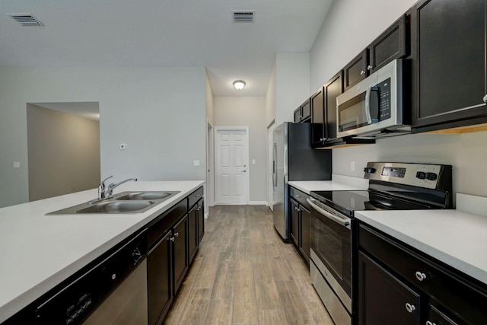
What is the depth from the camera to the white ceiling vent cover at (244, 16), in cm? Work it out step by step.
Opposite edges: (231, 16), (254, 16)
Real span parallel to the image plane ~ 30.3 cm
Span in the image = 254 - 231 = 23 px
Focal length ~ 210 px
Depth = focal length * real span / span in the image = 210 * 30.3 / 23 = 276.7 cm
